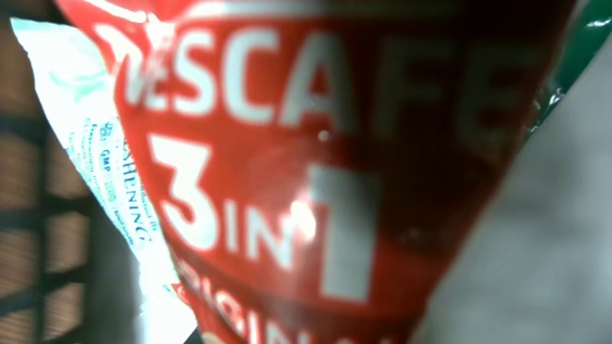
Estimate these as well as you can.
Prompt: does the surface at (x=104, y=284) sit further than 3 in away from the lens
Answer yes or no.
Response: Yes.

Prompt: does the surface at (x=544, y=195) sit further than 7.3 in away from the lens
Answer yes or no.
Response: No.

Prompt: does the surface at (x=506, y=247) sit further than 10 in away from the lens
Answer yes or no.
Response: No.

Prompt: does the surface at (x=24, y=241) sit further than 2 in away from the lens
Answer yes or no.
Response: Yes.

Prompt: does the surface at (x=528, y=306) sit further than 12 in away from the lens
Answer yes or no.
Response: No.

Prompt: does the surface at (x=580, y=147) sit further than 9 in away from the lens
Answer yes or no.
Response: No.

